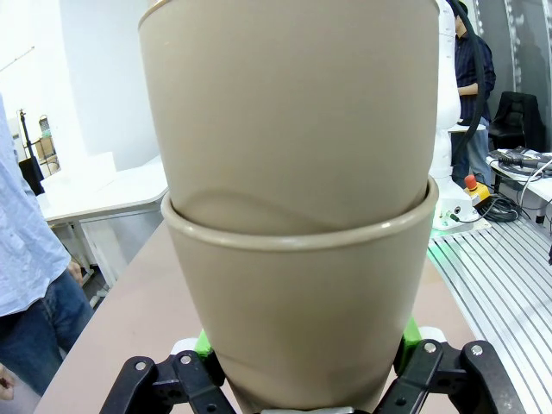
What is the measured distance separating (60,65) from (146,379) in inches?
83.64

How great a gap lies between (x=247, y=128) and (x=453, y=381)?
0.097 meters

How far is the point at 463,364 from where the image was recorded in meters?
0.081

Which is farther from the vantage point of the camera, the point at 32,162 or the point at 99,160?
the point at 32,162

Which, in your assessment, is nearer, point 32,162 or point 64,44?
point 64,44

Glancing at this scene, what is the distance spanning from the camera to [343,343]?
0.078 metres

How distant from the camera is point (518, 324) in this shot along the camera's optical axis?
45.3 cm

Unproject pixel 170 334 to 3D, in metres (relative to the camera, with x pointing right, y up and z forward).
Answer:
(-0.161, -0.183, 0.431)

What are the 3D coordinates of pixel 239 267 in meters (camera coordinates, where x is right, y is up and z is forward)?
(-0.008, -0.012, 0.069)

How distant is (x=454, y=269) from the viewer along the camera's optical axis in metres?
0.656

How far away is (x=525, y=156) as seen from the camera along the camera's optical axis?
0.910 meters

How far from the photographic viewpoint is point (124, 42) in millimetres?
2150

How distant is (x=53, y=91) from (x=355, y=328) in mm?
2176

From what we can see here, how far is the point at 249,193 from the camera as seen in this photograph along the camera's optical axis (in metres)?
0.064

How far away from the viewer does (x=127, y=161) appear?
85.54 inches

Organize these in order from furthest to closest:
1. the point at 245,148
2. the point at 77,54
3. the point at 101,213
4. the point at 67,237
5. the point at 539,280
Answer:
the point at 67,237, the point at 77,54, the point at 101,213, the point at 539,280, the point at 245,148

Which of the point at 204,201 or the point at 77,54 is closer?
the point at 204,201

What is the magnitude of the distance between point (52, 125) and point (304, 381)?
218.2cm

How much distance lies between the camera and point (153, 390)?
85mm

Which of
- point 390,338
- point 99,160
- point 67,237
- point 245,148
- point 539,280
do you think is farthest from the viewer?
point 67,237

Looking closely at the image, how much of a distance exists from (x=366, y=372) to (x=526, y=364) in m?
0.536

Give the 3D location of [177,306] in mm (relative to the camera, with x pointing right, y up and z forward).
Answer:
(-166, -156, 489)

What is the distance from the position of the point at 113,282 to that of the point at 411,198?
7.922ft
